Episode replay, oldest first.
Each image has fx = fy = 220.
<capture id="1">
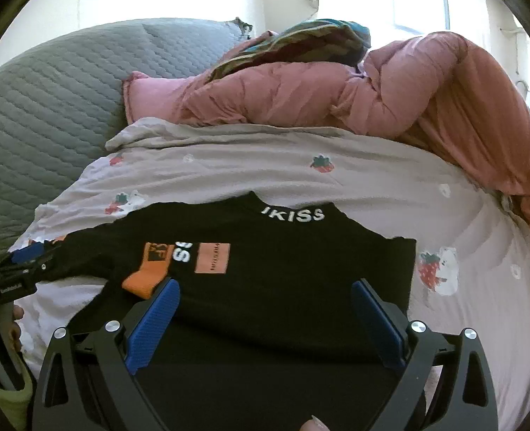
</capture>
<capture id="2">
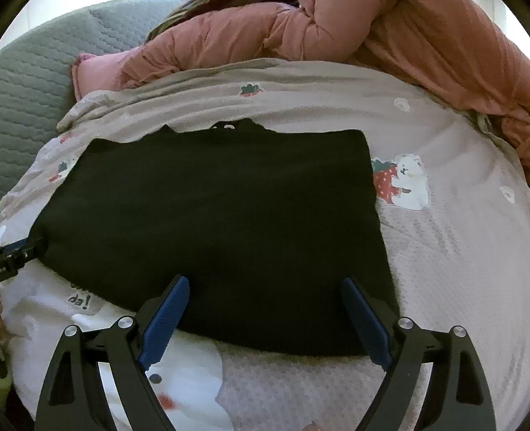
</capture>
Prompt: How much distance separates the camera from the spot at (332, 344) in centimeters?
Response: 10.1 cm

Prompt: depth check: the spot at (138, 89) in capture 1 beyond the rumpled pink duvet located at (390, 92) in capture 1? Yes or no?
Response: yes

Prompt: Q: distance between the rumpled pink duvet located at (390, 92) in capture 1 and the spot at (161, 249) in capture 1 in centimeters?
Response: 54.8 cm

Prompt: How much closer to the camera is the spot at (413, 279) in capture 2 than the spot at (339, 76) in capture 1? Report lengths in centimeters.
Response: 31.1 cm

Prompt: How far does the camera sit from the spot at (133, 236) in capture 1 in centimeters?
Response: 29.9 cm

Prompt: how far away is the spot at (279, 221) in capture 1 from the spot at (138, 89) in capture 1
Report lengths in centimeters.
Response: 78.2 cm

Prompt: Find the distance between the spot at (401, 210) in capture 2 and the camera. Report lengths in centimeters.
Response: 17.5 cm

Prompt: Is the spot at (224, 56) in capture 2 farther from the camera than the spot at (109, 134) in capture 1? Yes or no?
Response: no

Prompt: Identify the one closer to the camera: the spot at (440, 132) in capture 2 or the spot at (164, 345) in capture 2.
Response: the spot at (164, 345) in capture 2

